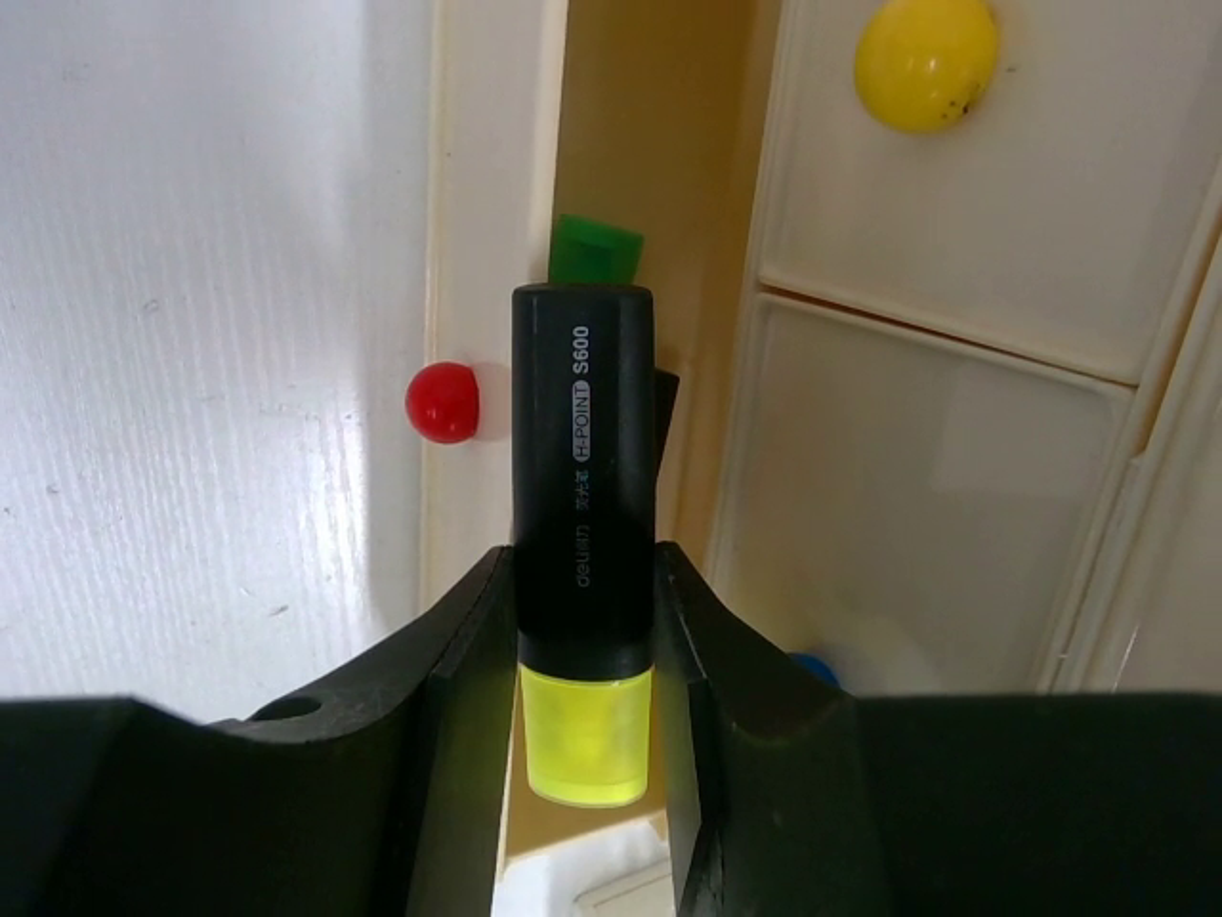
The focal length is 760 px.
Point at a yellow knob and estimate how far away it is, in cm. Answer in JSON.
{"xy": [927, 52], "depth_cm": 10.2}
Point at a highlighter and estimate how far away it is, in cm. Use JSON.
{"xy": [583, 339], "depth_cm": 12.4}
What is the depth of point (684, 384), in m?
0.243
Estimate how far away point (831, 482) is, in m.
0.136
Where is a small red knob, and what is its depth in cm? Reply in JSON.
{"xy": [443, 392], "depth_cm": 17.1}
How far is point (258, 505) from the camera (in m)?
0.202
